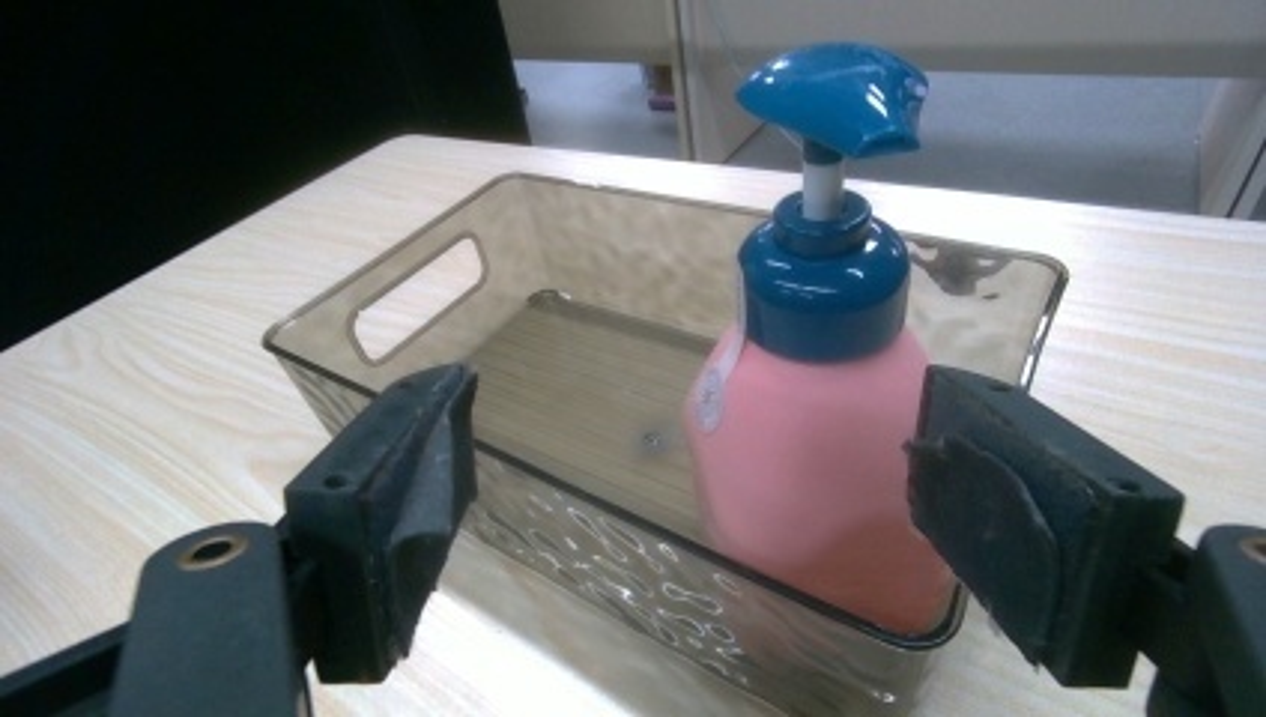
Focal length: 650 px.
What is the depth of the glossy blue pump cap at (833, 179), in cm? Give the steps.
True size ~ 6.1 cm
Edge pixels: (833, 46), (833, 359)
Size in pixels = 359 - 46 = 313 px
Depth = focal length * true size / size in pixels = 650 * 6.1 / 313 = 12.7 cm
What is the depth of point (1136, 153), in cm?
160.3
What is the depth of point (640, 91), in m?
2.462
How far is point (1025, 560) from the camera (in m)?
0.074
